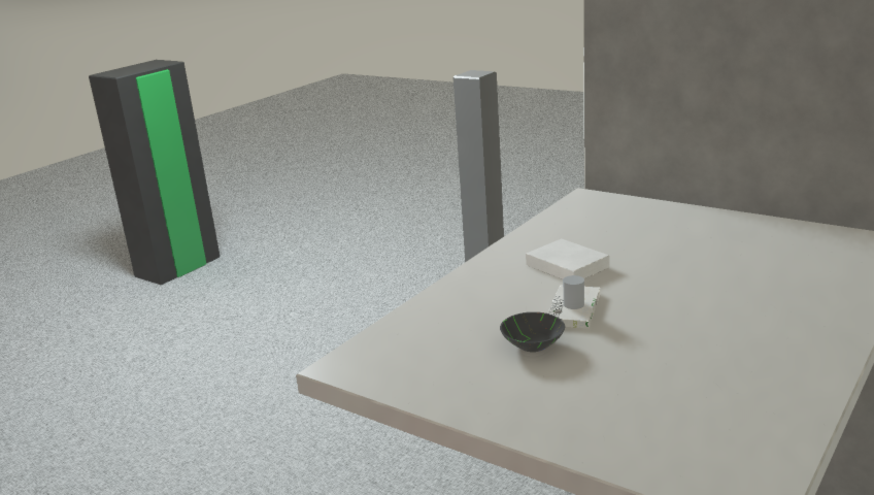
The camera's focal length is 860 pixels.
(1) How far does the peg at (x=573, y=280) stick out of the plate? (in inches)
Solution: 1.5 inches
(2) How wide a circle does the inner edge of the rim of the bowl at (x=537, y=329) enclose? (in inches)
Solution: 3.1 inches
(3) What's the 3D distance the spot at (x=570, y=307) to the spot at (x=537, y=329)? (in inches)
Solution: 2.7 inches
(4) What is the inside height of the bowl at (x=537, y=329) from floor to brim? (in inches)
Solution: 0.8 inches
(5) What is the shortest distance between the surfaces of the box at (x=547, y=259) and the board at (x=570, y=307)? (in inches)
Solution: 1.1 inches
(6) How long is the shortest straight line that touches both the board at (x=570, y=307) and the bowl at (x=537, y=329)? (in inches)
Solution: 0.8 inches
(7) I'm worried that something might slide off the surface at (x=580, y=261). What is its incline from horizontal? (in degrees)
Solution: 1 deg
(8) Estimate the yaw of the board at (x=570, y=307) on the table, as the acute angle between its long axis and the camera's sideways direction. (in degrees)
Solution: 72 deg
